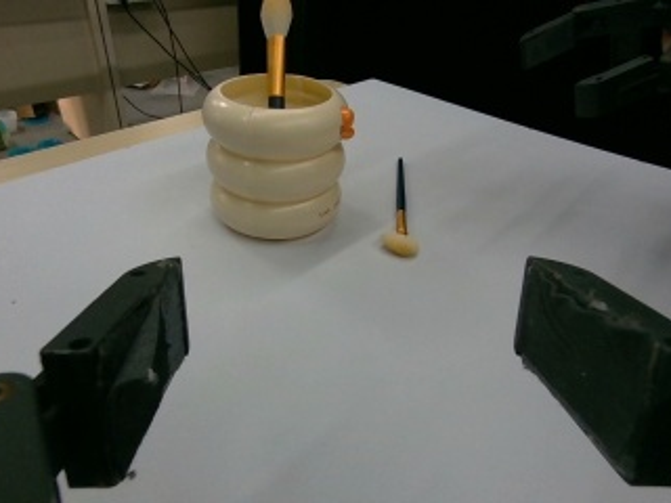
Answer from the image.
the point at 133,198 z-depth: 37.5 centimetres
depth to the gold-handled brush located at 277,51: 33.4 centimetres
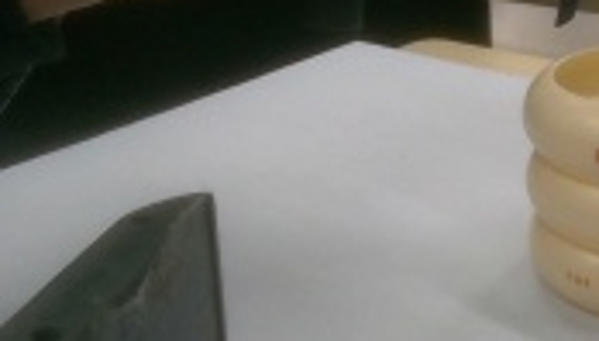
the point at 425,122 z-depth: 54.3 centimetres
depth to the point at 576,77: 33.1 centimetres
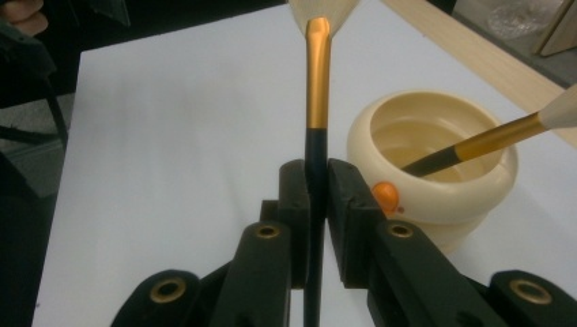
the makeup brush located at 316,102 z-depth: 8.4 centimetres
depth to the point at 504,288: 5.3 centimetres
